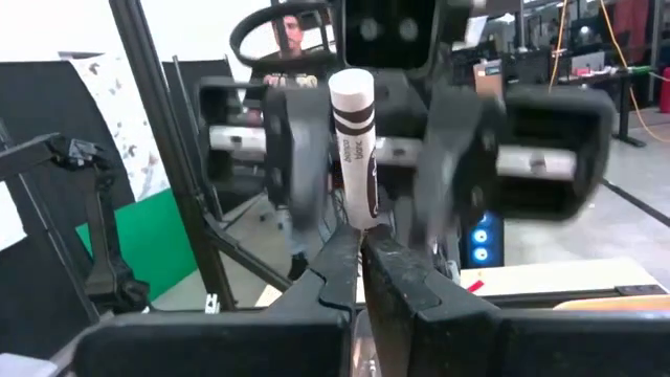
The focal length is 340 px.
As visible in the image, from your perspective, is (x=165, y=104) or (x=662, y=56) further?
(x=662, y=56)

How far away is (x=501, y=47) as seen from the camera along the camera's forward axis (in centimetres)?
407.0

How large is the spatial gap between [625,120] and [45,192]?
540.2cm

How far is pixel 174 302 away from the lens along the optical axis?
2.524 meters

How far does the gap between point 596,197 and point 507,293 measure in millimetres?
2743

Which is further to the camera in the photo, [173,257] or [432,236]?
[173,257]

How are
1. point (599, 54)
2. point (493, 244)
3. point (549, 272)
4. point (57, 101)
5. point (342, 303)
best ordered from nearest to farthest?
point (342, 303)
point (549, 272)
point (493, 244)
point (57, 101)
point (599, 54)

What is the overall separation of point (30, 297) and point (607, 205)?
154.14 inches

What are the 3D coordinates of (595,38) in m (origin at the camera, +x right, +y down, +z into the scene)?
(3.011, -1.694, 3.845)

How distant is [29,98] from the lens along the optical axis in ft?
6.776

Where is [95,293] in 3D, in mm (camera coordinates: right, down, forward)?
(-464, 211, 661)

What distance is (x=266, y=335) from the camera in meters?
0.033

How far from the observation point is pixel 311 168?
0.366ft

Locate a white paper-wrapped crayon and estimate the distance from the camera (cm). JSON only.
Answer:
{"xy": [353, 147], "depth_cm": 9.3}

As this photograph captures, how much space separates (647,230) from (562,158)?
108.93 inches

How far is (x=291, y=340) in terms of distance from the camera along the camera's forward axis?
0.110 feet

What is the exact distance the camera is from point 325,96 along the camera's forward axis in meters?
0.140

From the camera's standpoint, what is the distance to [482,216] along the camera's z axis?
148mm
